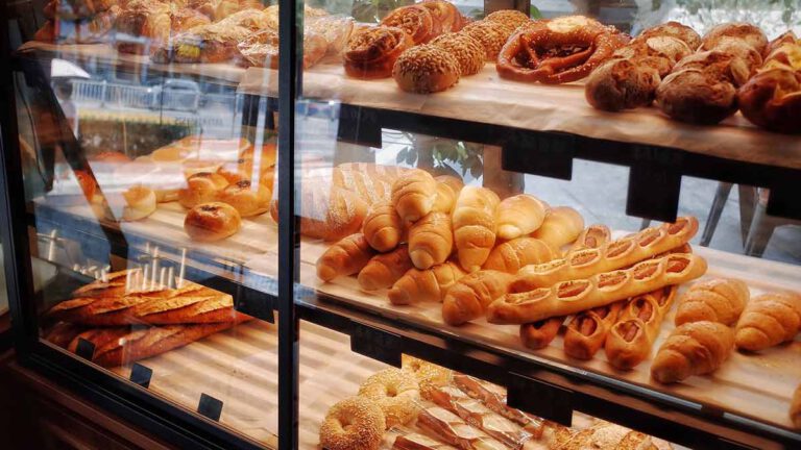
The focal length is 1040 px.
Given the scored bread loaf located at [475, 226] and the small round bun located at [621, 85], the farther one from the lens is the scored bread loaf.
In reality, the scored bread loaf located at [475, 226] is 0.06 m wide.
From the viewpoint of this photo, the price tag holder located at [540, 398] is 1.46 m away.
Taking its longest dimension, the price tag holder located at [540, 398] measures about 0.10 m.
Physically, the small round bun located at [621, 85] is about 0.10 m in length.
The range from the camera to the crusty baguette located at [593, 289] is 1.50 m.
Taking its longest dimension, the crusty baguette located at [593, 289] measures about 0.32 m.
